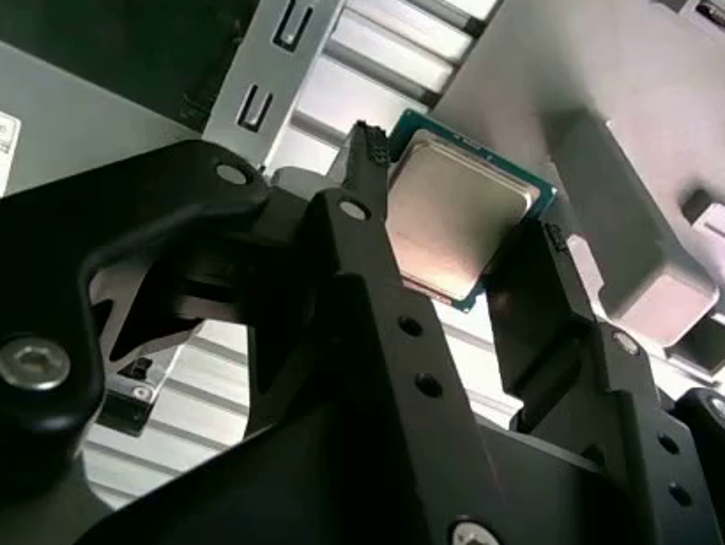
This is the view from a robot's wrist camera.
(1) Depth of point <458, 153> from the viewer? Answer in cm. Number only.
Solution: 14.1
(2) What's the depth of the grey holder at <586, 22> in this frame? Answer in cm. Number only.
Solution: 31.1
(3) What depth would a depth sensor at the camera report for point <170, 460>? Answer in cm. Number only.
Solution: 49.5
